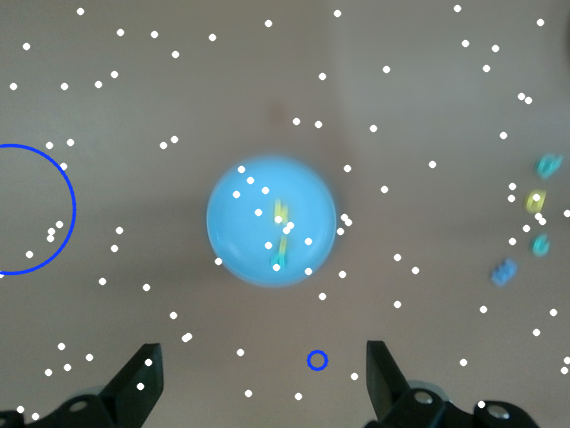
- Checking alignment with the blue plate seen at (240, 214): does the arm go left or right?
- left
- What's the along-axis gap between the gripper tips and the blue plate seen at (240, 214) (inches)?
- 15.1 inches
